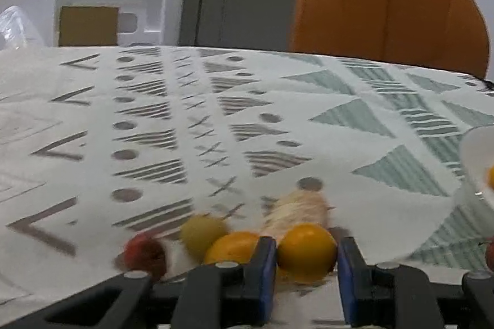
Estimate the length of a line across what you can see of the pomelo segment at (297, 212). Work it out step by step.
Real size ~ 4.0 cm
Edge pixels: (264, 224), (326, 202)
Size in the image = sqrt((326 - 264)**2 + (224 - 202)**2) = 66 px
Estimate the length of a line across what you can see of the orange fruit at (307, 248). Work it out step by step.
Real size ~ 1.9 cm
Edge pixels: (307, 223), (307, 279)
Size in the image = 279 - 223 = 56 px
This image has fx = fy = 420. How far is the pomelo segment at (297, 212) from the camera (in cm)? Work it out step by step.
Depth = focal length * real size / size in the image = 420 * 4.0 / 66 = 25.5 cm
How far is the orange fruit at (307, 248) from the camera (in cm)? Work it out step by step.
Depth = focal length * real size / size in the image = 420 * 1.9 / 56 = 14.2 cm
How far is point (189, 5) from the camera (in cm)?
155.1
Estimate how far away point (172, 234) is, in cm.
22.5
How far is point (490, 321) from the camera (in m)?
0.072
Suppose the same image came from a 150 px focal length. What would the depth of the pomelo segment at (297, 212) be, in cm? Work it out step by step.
Depth = focal length * real size / size in the image = 150 * 4.0 / 66 = 9.1 cm
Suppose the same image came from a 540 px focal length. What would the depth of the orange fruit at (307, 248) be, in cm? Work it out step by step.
Depth = focal length * real size / size in the image = 540 * 1.9 / 56 = 18.3 cm
